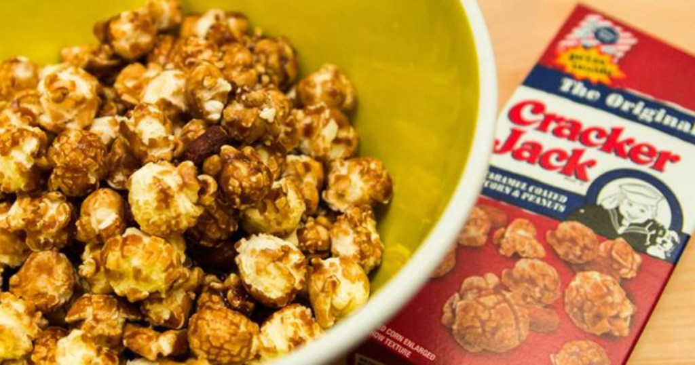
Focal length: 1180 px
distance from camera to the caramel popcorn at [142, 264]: 339 mm
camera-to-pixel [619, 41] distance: 468 mm
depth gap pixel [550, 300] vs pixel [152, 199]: 57 mm
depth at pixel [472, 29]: 355 mm
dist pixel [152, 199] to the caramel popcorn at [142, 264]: 19 mm
